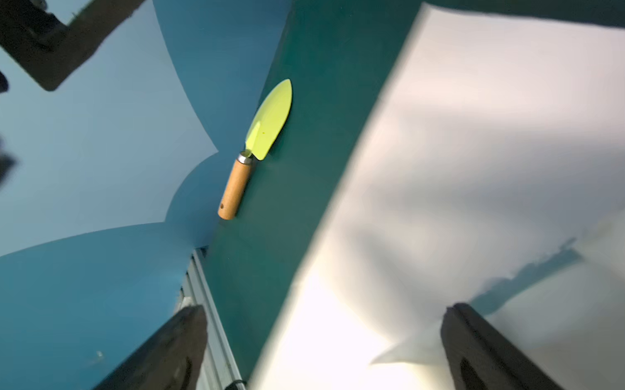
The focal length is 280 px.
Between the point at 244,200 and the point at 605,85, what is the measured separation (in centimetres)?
34.3

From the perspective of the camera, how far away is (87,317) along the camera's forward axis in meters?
0.45

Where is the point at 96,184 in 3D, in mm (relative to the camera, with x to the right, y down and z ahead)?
(-284, -14, 374)

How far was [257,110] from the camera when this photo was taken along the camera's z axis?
15.98 inches

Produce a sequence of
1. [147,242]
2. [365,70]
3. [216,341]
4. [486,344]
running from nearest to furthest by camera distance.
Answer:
1. [486,344]
2. [365,70]
3. [216,341]
4. [147,242]

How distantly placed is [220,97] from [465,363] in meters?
0.40

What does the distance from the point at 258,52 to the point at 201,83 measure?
0.09 meters

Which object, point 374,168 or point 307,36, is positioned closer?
point 374,168

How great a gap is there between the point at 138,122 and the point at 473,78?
383 mm

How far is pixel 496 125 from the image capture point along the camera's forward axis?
14.2cm

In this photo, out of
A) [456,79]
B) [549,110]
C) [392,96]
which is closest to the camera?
[549,110]

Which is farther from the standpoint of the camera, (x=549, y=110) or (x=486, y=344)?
(x=549, y=110)

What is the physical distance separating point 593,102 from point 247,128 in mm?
388

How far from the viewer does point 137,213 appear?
1.368 feet

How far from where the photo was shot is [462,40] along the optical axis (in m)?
0.17

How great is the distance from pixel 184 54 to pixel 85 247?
0.29m

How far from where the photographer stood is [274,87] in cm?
35.9

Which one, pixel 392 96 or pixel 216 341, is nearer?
pixel 392 96

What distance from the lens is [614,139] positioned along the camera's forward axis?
110mm

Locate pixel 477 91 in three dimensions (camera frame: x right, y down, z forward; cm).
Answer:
(9.4, -5.5, 15.3)

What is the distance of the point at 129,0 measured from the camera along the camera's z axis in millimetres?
97

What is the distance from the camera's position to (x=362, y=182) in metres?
0.22

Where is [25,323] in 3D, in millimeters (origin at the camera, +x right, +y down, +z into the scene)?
(-398, 164, 412)
